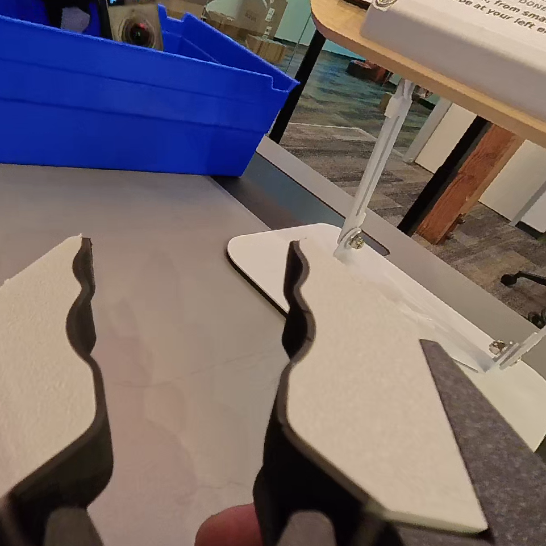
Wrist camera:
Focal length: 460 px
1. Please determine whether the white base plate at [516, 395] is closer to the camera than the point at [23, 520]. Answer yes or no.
No.
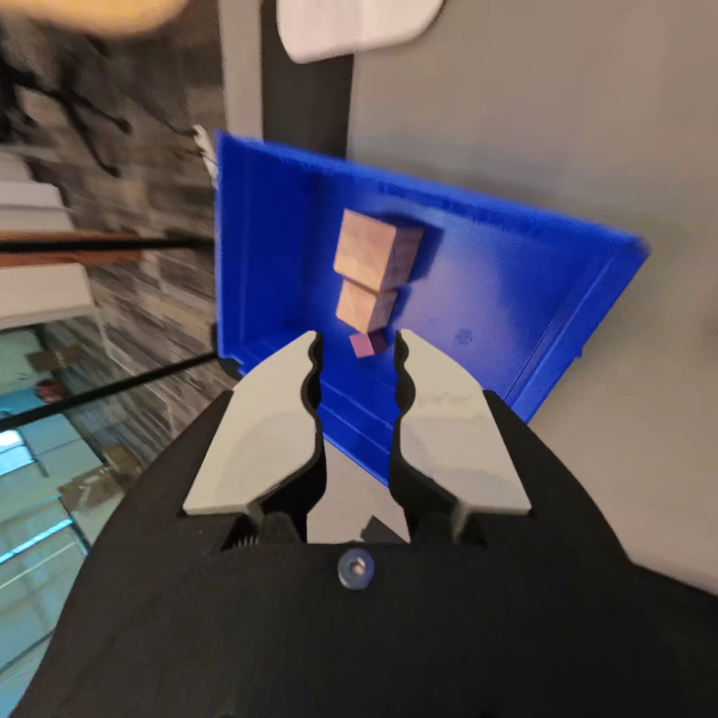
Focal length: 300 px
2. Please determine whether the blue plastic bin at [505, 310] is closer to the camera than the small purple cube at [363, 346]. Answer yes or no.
Yes.
